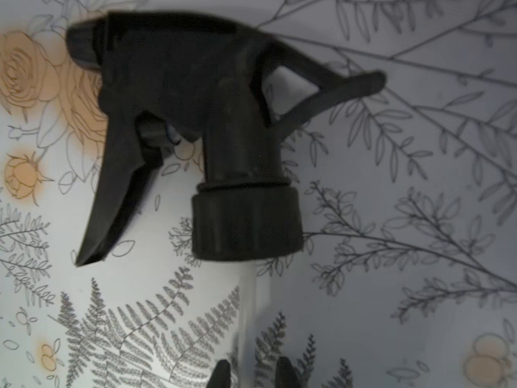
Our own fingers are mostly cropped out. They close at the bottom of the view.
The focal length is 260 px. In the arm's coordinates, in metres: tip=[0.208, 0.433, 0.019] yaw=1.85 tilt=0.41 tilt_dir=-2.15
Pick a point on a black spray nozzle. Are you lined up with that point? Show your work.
Black spray nozzle: pixel (185, 67)
Going straight down, the gripper lands at: (253, 369)
Error right in the picture: about -0.014 m
Error up in the picture: about 0.092 m
Picture right, in the arm's axes = (cos(yaw), sin(yaw)) = (cos(1.85), sin(1.85)) = (-0.276, 0.961)
Picture up, in the arm's axes = (-sin(yaw), cos(yaw)) = (-0.961, -0.276)
Move = error right * picture right + error up * picture up = -0.014 * (-0.276, 0.961) + 0.092 * (-0.961, -0.276) = (-0.085, -0.039) m
Target = tip + move = (0.208, 0.433) + (-0.085, -0.039) = (0.123, 0.394) m
Length of the move = sqrt((-0.085)^2 + (-0.039)^2) = 0.094 m
Lined up (within 0.02 m)? 0.094 >= 0.02, so no
